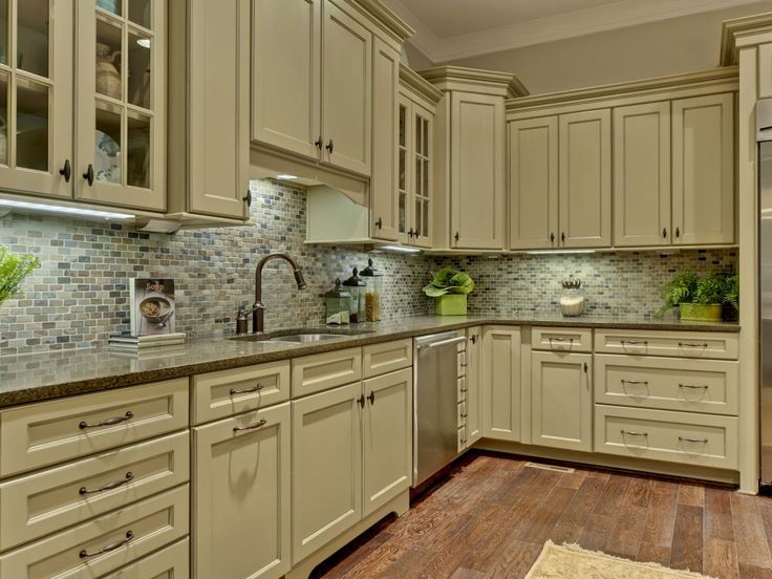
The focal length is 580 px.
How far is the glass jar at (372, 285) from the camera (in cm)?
363.7
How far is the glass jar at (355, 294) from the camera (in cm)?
341.4
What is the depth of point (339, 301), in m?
3.28
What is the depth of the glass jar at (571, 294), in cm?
398.0
